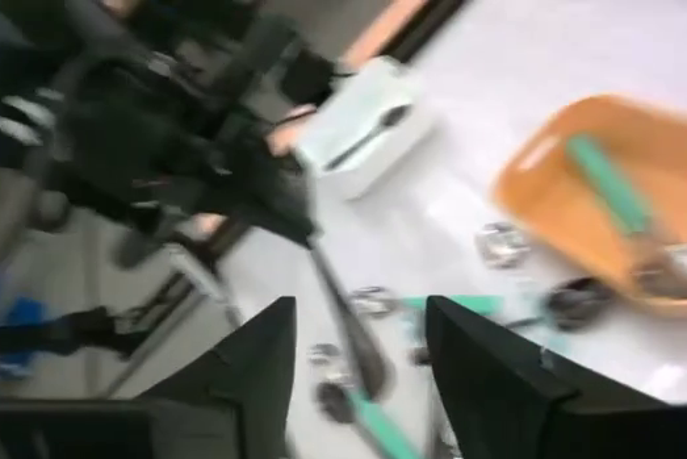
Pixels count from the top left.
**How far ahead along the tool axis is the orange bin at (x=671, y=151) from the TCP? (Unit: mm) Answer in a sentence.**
The along-axis distance from the fingertips to the orange bin at (x=671, y=151) works out to 292 mm.

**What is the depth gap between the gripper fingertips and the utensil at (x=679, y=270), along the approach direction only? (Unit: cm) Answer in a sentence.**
Along where the gripper points, the separation between its tips and the utensil at (x=679, y=270) is 23.0 cm.

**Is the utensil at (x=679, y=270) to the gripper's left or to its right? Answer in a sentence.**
The side of the gripper that the utensil at (x=679, y=270) is on is the right.

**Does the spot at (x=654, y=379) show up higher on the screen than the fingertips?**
No.

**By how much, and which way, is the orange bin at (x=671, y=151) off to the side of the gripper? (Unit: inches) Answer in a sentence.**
To line the gripper up with the orange bin at (x=671, y=151), it needs to move 12.3 in to the right.

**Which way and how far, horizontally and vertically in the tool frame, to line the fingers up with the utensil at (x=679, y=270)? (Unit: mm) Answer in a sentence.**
Aligning the claw with the utensil at (x=679, y=270) in the tool frame takes 296 mm to the right and 94 mm down.

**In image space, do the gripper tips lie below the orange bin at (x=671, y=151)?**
Yes.

